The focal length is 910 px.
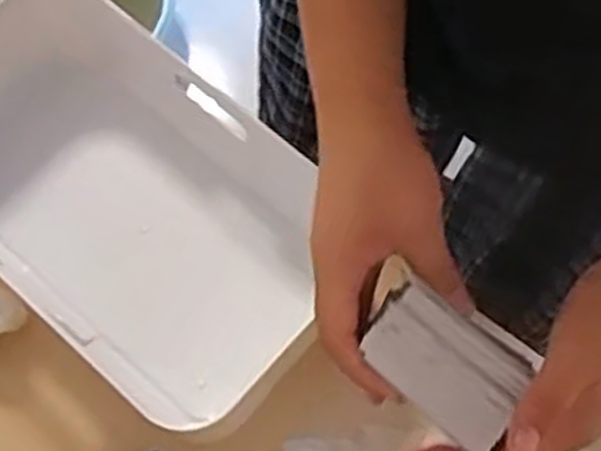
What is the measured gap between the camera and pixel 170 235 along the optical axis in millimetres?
620

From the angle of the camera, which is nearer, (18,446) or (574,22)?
(574,22)

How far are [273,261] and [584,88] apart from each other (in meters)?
0.23

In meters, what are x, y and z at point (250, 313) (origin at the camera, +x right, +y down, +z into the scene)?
(-0.033, 0.058, 0.597)

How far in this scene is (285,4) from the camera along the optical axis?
1.974 ft

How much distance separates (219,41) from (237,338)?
3.368 ft

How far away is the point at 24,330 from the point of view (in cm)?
59.4

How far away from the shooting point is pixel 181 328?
59.7cm

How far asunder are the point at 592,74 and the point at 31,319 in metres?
0.38

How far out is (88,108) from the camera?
65.2 centimetres

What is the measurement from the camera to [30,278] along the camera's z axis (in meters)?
0.60

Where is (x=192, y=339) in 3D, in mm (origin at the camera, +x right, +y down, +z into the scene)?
(-71, 75, 595)

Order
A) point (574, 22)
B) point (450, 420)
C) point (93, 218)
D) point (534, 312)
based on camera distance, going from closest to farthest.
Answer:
1. point (450, 420)
2. point (574, 22)
3. point (93, 218)
4. point (534, 312)

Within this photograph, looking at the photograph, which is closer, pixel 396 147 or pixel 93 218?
pixel 396 147

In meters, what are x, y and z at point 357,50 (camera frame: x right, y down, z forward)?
(0.026, -0.081, 0.417)

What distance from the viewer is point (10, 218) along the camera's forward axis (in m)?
0.62

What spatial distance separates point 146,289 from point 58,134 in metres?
0.14

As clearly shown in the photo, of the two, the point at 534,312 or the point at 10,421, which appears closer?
the point at 10,421

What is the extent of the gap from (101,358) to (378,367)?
230 mm

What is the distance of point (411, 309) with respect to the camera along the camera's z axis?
413 mm

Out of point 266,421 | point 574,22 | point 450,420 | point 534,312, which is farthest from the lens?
point 534,312

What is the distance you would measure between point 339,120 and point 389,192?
0.134 feet

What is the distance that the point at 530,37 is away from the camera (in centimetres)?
49.5
